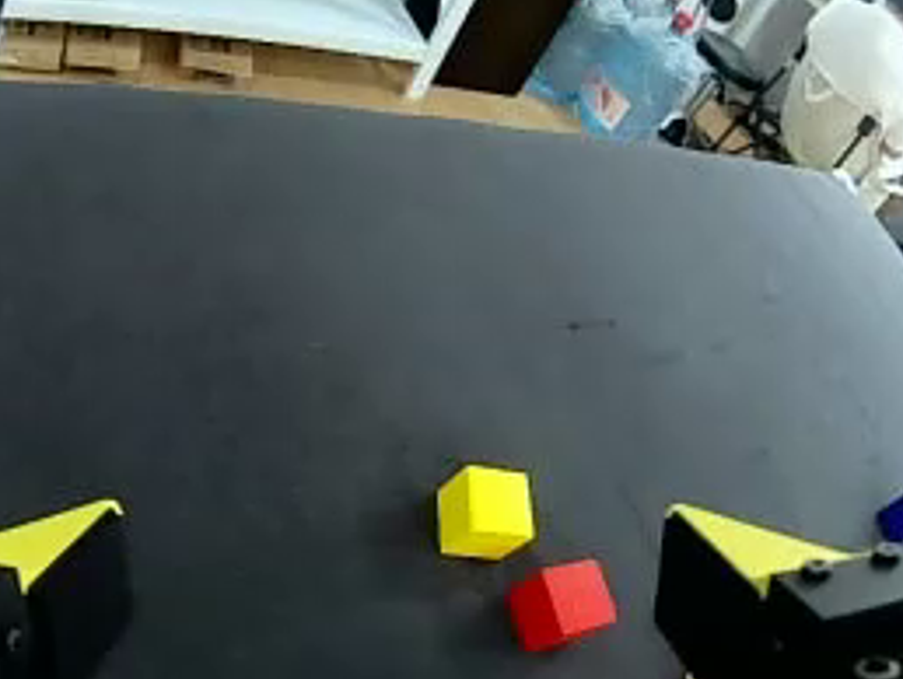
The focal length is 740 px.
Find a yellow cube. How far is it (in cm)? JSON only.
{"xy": [484, 519], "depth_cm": 28.7}
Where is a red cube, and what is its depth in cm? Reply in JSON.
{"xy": [561, 600], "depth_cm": 27.2}
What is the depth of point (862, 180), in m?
1.97
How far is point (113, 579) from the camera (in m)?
0.10
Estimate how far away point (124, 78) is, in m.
1.53
